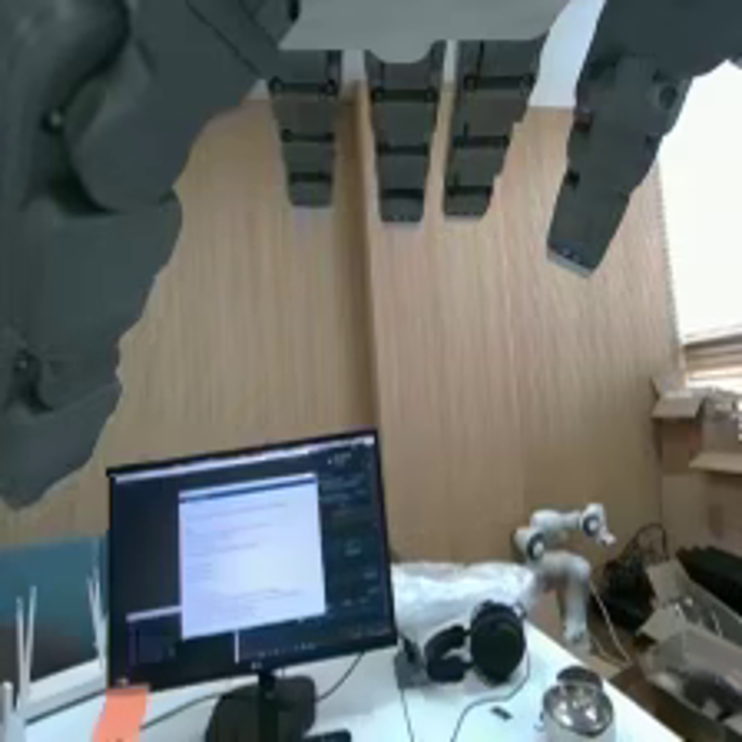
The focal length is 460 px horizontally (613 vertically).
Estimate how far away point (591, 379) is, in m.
3.016
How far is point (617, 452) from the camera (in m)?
3.018
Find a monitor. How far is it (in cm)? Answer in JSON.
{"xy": [256, 554], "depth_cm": 89.2}
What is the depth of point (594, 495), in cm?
293.1
